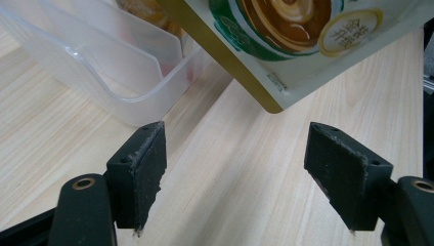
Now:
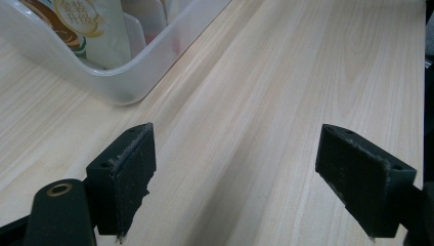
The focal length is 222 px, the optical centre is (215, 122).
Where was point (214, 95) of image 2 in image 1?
[223, 119]
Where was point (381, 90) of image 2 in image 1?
[380, 116]
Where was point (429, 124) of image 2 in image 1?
[432, 149]
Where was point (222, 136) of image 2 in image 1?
[230, 157]
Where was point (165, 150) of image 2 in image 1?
[177, 168]
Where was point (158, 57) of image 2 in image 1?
[174, 85]
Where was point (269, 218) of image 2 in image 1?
[273, 236]
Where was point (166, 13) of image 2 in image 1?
[182, 47]
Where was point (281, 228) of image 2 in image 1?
[284, 245]
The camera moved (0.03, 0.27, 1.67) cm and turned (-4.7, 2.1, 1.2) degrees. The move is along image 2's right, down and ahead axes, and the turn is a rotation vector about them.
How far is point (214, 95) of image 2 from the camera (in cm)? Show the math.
In image 1: (223, 119)
Lens distortion: small
Corrected for the turn = (223, 119) rotated by (4.7, -2.1, -1.2) degrees = (215, 101)
Shift in y = 101 - 95 = 6 px, too small to triangulate
Depth ≈ 18.5 cm
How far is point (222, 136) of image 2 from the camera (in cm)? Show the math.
In image 1: (230, 157)
Lens distortion: small
Corrected for the turn = (230, 157) rotated by (4.7, -2.1, -1.2) degrees = (222, 138)
Shift in y = 138 - 136 = 2 px, too small to triangulate
Depth ≈ 16.9 cm
